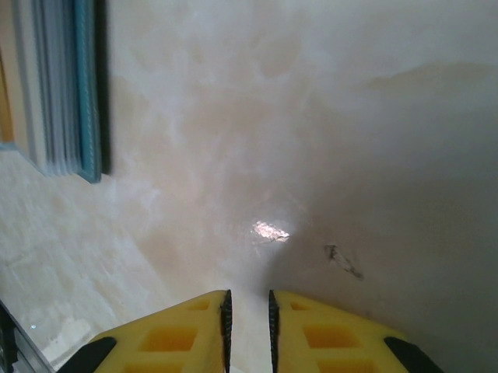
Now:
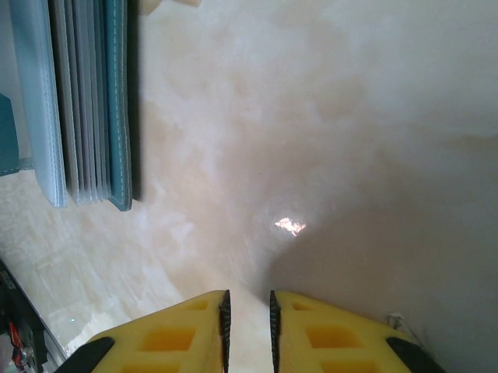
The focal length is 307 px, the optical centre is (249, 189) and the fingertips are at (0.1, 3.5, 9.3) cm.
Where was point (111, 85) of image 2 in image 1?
[80, 62]
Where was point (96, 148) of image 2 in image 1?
[65, 123]
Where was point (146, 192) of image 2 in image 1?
[115, 165]
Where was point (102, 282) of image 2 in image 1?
[74, 264]
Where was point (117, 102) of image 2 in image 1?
[85, 77]
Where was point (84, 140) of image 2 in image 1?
[53, 115]
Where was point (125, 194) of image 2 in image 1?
[95, 168]
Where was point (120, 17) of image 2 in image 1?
[87, 3]
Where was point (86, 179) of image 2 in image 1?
[54, 152]
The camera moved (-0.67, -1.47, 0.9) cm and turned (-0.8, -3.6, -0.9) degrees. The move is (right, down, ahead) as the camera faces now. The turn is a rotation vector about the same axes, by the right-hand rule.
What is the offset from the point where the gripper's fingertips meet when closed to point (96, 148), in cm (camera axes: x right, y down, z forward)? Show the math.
Match in image 1: (65, 123)
Lens distortion: small
With the camera's turn undone = (65, 123) rotated by (0.8, 3.6, 0.9) degrees = (91, 118)
Shift in y = 118 - 148 = -30 px
Pixels from centre = 118 - 189 = -71 px
Depth = (focal length * move down - pixels from centre * move ahead) / shift = (307 * (-1.47) - (-71) * 0.9) / (-30) = (-451.29 - (-63.9)) / (-30) = -387.39 / (-30) = 12.9 cm
Right of the camera = (x - centre x) * depth / focal length = (96 - 249) * 12.9 / 307 = -6.4 cm
Down from the camera = (y - centre y) * depth / focal length = (148 - 189) * 12.9 / 307 = -1.7 cm
From the fingertips = (right, down, depth) - fingertips = (-6.4, -1.7, 12.9) - (0.1, 3.5, 9.3) = (-6.5, -5.2, 3.6) cm
Is that point where the fingertips would close? no
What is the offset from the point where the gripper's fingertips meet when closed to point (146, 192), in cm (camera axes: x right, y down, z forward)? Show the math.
Match in image 1: (115, 165)
Lens distortion: small
With the camera's turn undone = (115, 165) rotated by (0.8, 3.6, 0.9) degrees = (138, 159)
Shift in y = 159 - 192 = -33 px
Pixels from centre = 159 - 189 = -30 px
Depth = (focal length * move down - pixels from centre * move ahead) / shift = (307 * (-1.47) - (-30) * 0.9) / (-33) = (-451.29 - (-27)) / (-33) = -424.29 / (-33) = 12.9 cm
Right of the camera = (x - centre x) * depth / focal length = (146 - 249) * 12.9 / 307 = -4.3 cm
Down from the camera = (y - centre y) * depth / focal length = (192 - 189) * 12.9 / 307 = 0.1 cm
From the fingertips = (right, down, depth) - fingertips = (-4.3, 0.1, 12.9) - (0.1, 3.5, 9.3) = (-4.4, -3.4, 3.6) cm
Is that point where the fingertips would close? no
